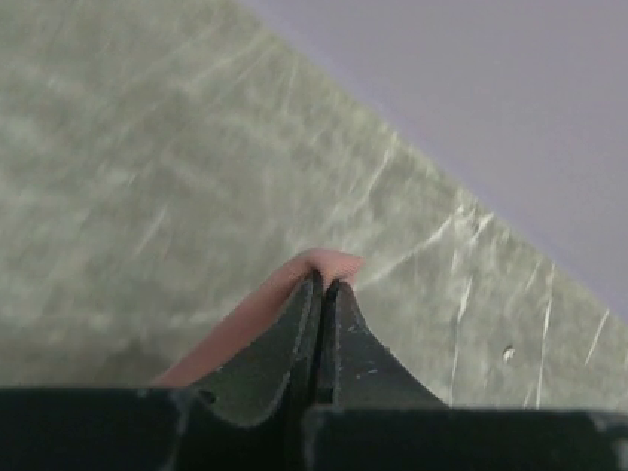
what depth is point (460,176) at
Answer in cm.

Looks like 41.0 centimetres.

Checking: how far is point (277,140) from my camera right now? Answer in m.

It's 0.328 metres away.

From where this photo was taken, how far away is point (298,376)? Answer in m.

I'd say 0.086 metres.

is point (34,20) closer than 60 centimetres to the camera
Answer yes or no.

Yes

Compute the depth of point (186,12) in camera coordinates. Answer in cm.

Depth: 30.4 centimetres.

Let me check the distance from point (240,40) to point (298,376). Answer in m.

I'd say 0.270 metres.

